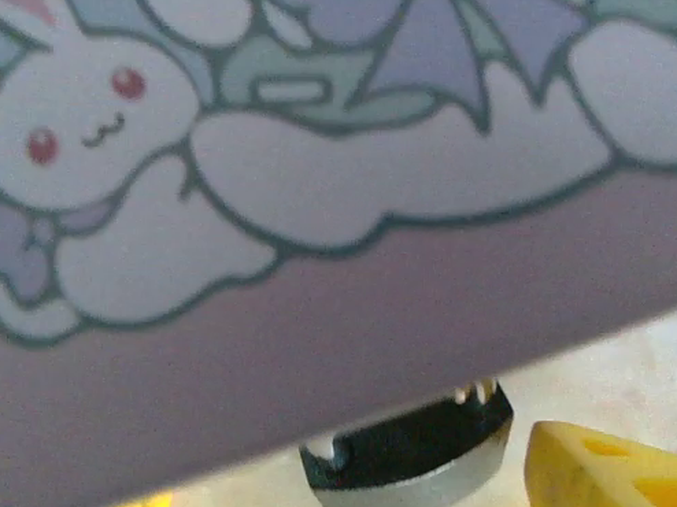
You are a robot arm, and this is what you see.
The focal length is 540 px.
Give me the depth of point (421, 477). Around 74 millimeters.
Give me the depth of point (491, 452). Around 79 millimeters.
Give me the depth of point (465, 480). Around 77 millimeters.
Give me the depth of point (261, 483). Around 103 millimeters.
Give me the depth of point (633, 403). Around 106 millimeters.
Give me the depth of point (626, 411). Around 105 millimeters.
